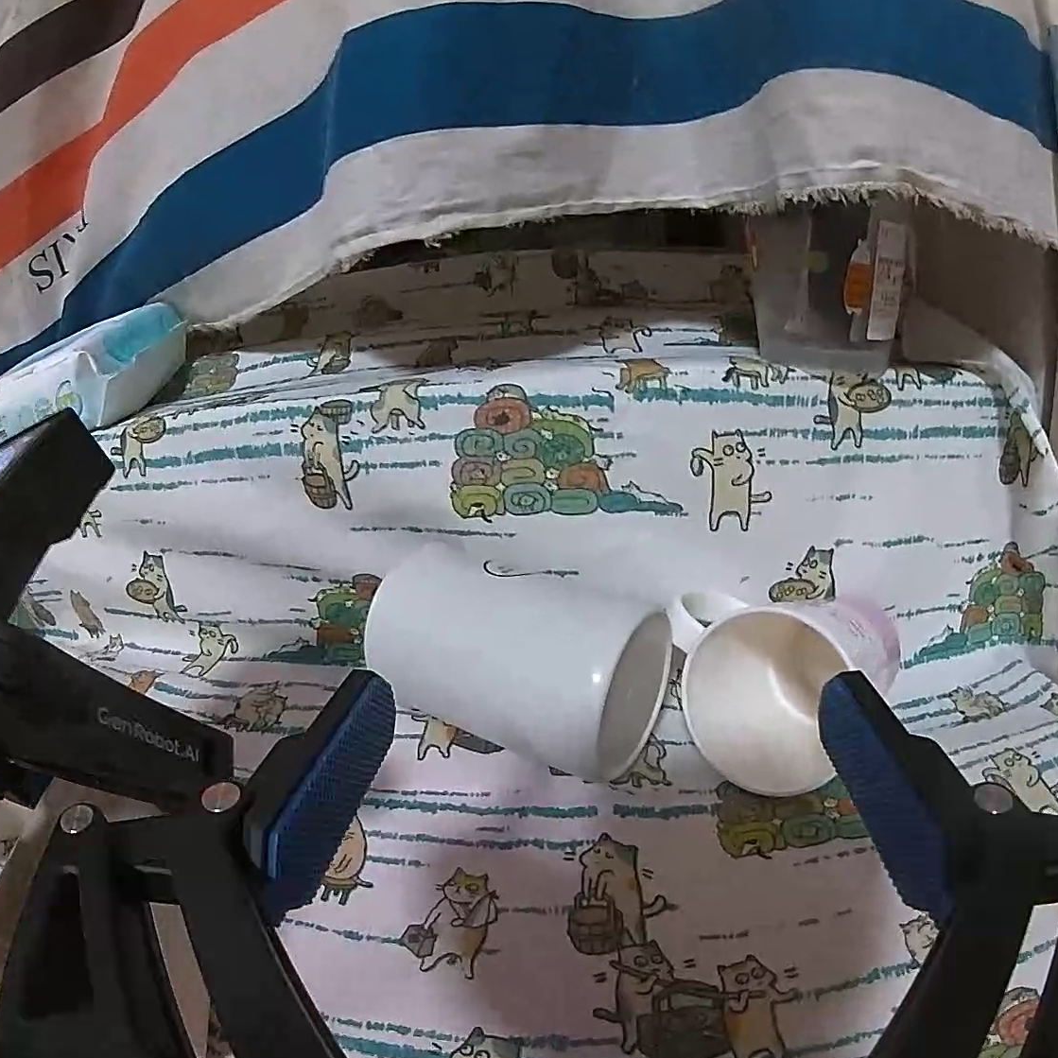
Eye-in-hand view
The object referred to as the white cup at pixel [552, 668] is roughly 13.0 centimetres long.
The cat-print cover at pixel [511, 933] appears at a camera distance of 15.4 centimetres.
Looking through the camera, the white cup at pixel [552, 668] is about 20.1 centimetres away.
